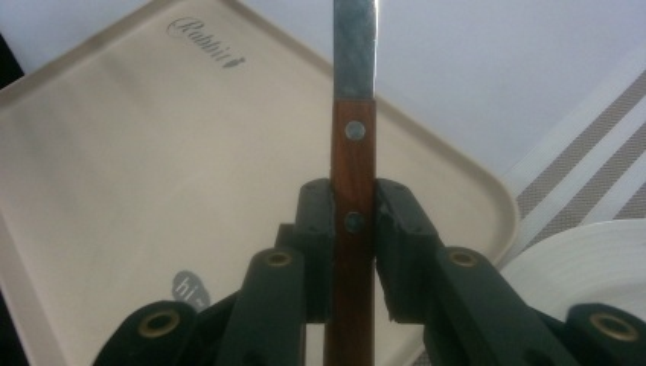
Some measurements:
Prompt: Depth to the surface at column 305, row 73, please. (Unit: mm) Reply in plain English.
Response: The range from the camera to the surface at column 305, row 73 is 272 millimetres.

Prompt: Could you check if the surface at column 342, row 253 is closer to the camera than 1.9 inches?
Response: no

